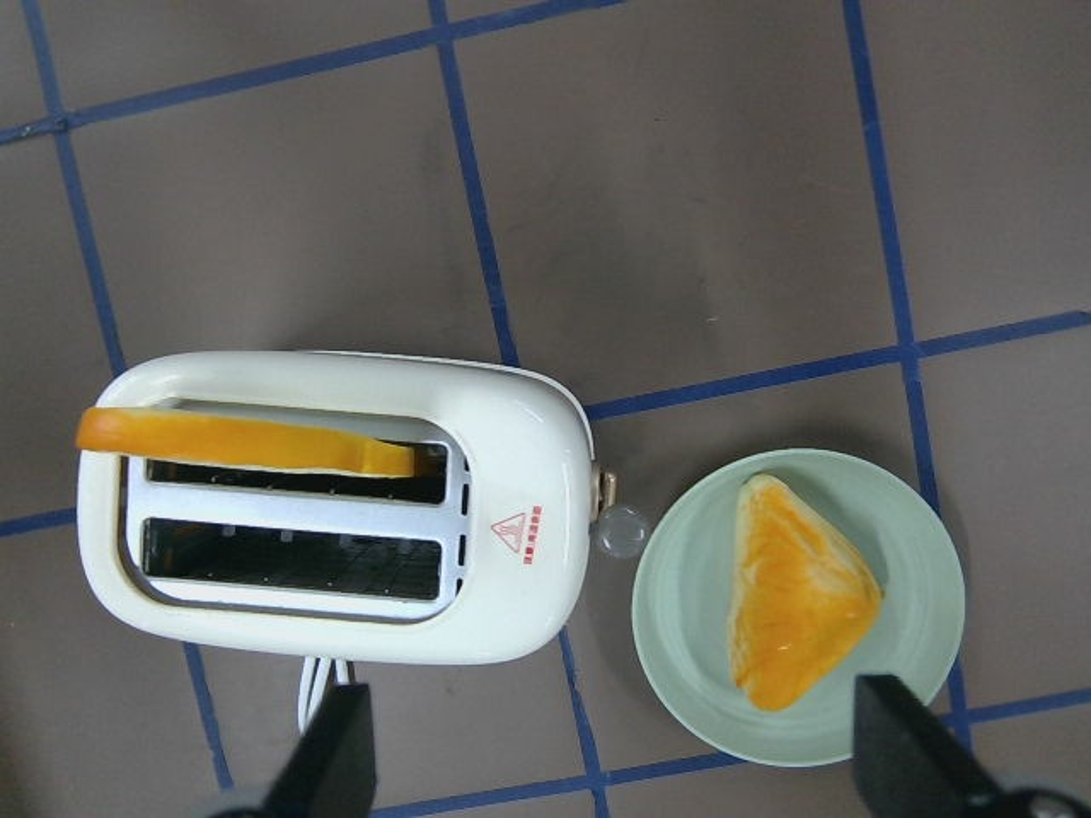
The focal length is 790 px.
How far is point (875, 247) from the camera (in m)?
0.48
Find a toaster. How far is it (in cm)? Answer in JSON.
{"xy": [452, 563], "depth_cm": 34.1}
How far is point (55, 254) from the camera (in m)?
0.49
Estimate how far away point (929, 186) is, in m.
0.47
